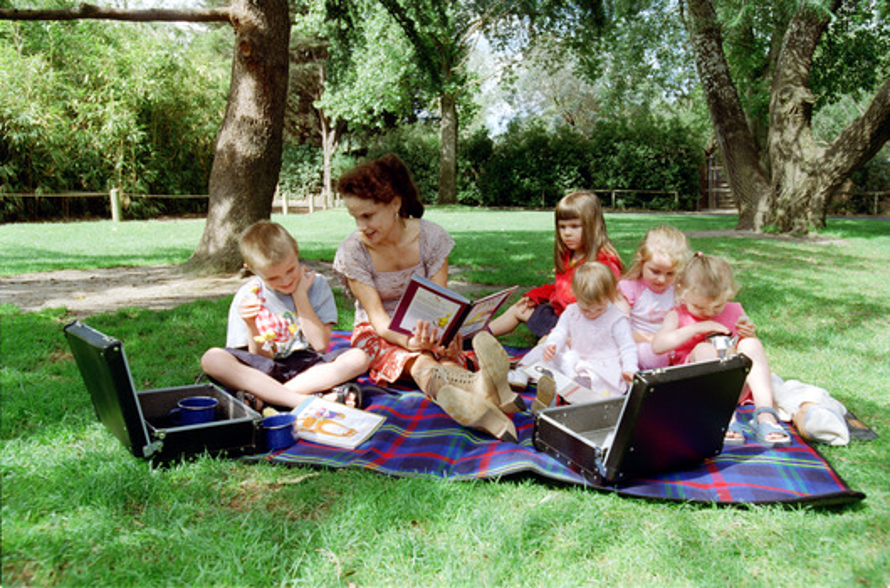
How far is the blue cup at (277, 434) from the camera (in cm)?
268.4
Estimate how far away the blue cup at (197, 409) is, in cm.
271.9
